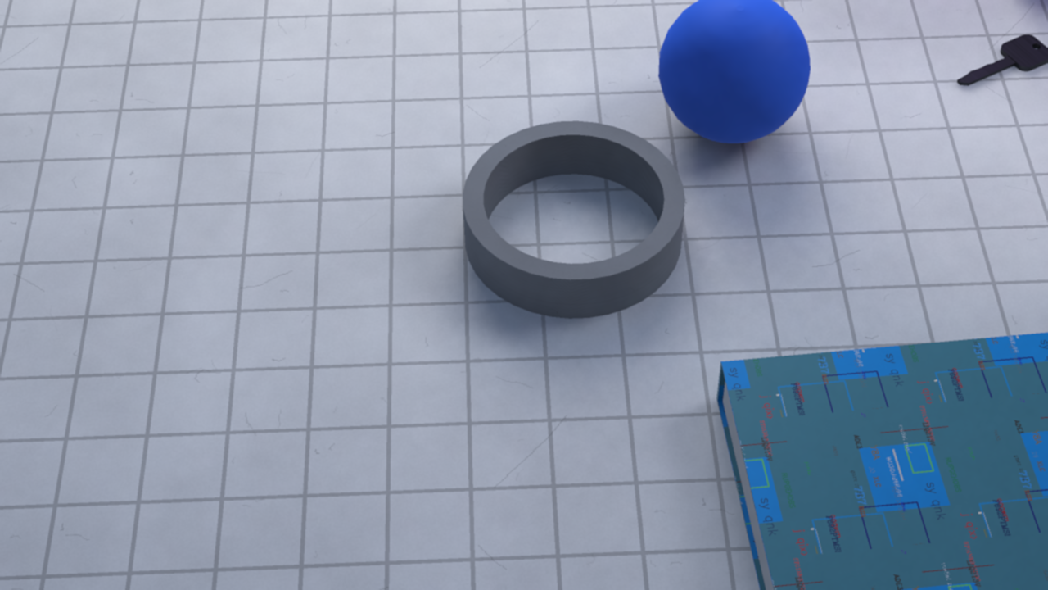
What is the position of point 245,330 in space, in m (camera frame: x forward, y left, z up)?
(0.725, 0.115, -0.015)

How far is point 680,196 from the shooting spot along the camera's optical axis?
2.426 feet

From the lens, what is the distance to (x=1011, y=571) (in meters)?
0.616

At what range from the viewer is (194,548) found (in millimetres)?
654

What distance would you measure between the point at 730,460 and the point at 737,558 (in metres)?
0.044

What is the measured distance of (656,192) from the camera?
2.480ft

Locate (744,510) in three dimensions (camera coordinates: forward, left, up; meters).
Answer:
(0.662, -0.083, -0.081)

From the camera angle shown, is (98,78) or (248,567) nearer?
(248,567)

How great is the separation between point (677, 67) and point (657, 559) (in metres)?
0.225

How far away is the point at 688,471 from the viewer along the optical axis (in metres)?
0.675

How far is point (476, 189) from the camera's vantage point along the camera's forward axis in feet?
2.439

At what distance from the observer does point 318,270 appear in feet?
2.448

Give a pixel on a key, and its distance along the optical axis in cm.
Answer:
(1013, 56), 82.8 cm

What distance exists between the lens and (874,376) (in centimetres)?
67.4

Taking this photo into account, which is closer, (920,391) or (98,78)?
(920,391)

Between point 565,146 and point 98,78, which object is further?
point 98,78

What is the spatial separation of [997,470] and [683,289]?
15.6 cm

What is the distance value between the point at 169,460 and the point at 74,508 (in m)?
0.040
